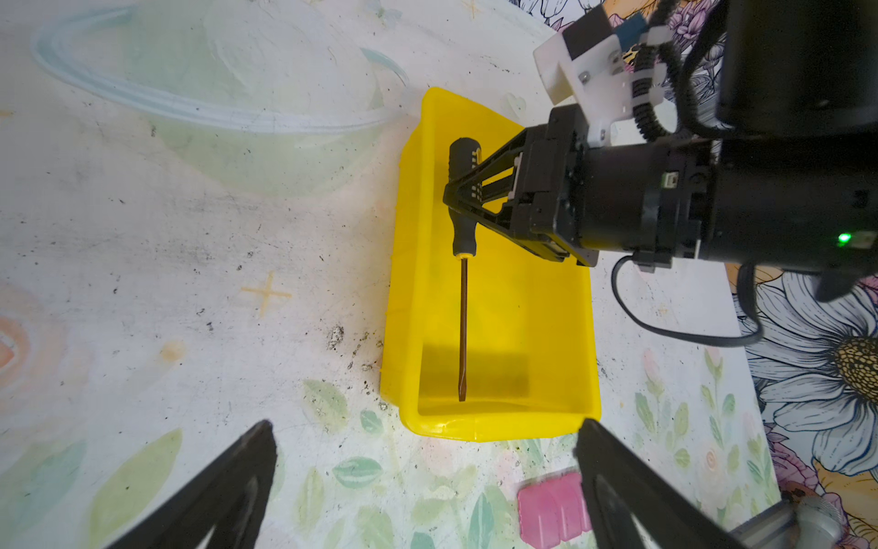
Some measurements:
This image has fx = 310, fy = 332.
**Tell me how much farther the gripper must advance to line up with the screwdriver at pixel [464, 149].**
~199 millimeters

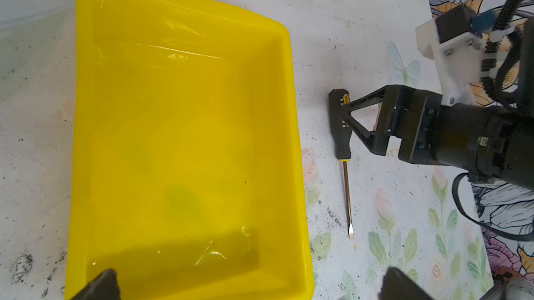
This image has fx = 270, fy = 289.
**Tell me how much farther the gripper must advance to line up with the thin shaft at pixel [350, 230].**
~206 millimeters

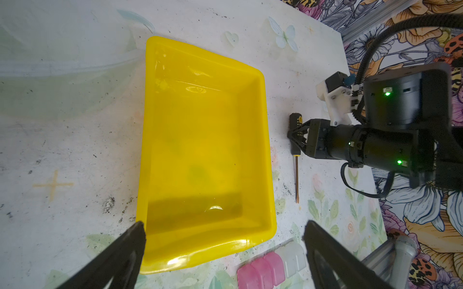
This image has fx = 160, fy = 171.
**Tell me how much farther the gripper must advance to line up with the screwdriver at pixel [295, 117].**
~293 millimeters

